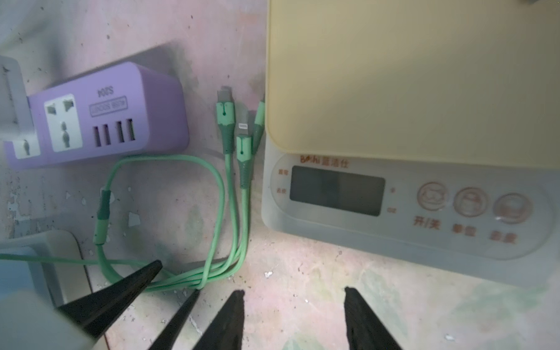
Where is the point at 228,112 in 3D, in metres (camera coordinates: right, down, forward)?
(-0.035, -0.040, 0.147)

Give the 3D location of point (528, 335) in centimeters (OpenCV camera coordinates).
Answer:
(13.1, 7.9, 10.3)

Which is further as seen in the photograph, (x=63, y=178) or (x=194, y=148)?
(x=63, y=178)

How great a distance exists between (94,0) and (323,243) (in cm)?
25.3

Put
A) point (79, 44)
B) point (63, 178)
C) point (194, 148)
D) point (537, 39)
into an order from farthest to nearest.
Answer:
1. point (63, 178)
2. point (79, 44)
3. point (194, 148)
4. point (537, 39)

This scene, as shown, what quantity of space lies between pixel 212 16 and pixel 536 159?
184 mm

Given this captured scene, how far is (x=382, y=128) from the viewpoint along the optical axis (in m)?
0.090

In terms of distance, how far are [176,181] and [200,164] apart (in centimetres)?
2.7

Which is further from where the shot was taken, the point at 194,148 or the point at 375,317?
the point at 194,148

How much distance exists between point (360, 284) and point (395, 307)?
0.023m

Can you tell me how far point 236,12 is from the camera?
0.458 ft

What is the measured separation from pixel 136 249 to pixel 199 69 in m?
0.157

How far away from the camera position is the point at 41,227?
244 mm

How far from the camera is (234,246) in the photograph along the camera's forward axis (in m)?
0.156

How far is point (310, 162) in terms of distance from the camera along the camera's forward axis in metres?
0.108

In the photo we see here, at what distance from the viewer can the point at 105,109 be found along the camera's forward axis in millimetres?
147

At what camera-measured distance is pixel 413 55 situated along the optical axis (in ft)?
0.272

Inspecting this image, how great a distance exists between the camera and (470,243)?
0.088 metres

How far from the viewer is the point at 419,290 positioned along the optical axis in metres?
0.118

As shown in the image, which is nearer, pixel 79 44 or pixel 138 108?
pixel 138 108

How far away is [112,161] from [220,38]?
0.461ft

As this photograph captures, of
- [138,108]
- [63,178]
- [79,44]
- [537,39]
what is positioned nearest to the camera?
[537,39]

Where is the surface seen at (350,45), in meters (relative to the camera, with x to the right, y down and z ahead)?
(0.031, -0.052, 0.091)
